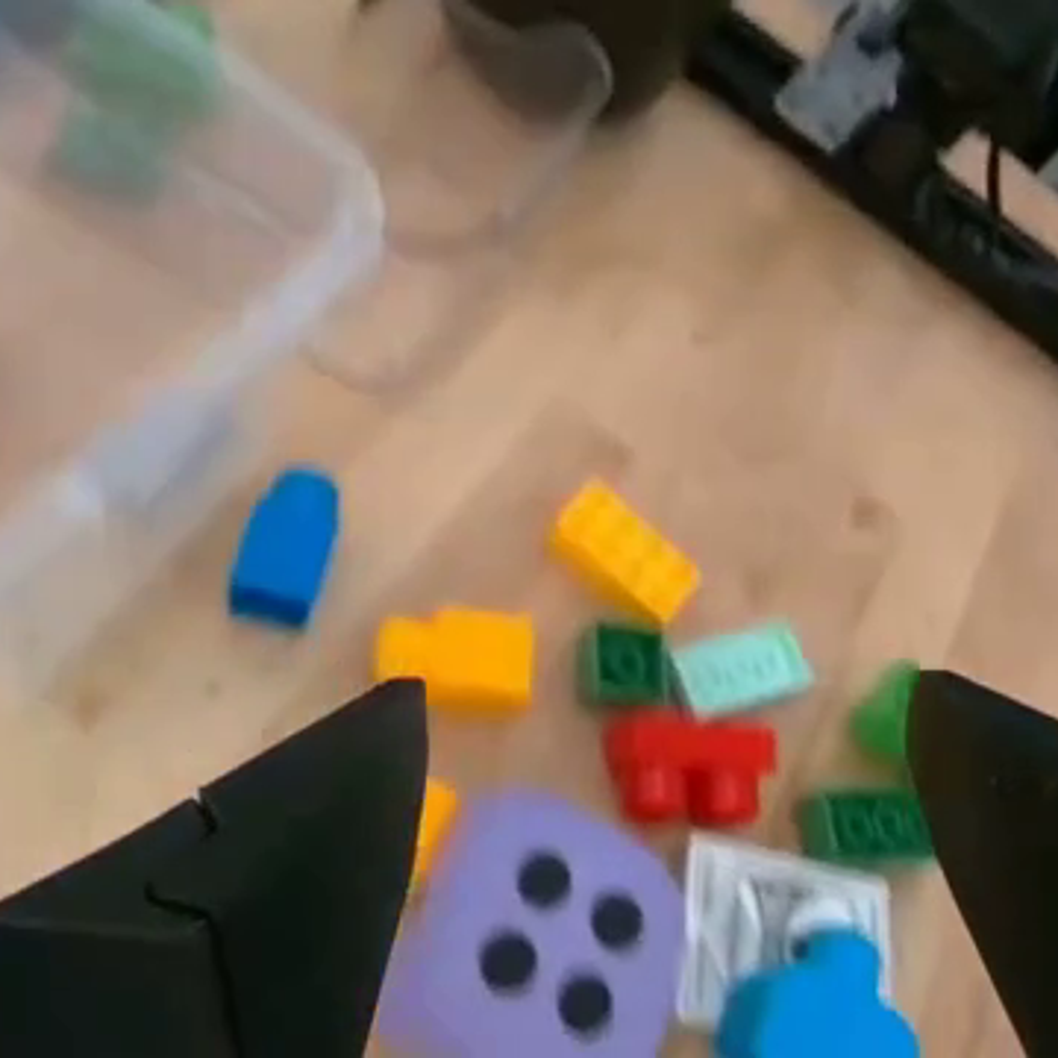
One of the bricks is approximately 4 cm in width.
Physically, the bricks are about 7 cm in length.
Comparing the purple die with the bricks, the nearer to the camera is the purple die.
